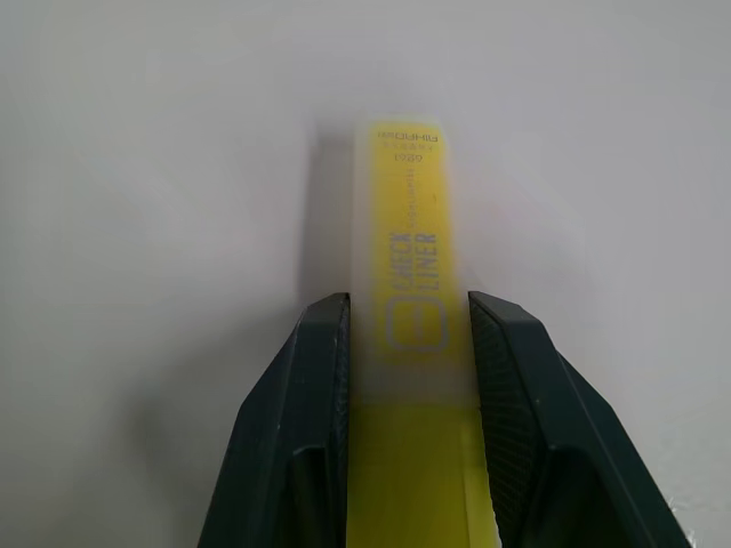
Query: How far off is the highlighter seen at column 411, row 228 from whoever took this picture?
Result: 9.6 cm
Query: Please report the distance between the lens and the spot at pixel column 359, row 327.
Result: 8.7 cm
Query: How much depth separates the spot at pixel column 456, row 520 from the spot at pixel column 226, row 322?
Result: 2.5 cm
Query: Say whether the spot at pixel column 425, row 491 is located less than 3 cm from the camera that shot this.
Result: nope
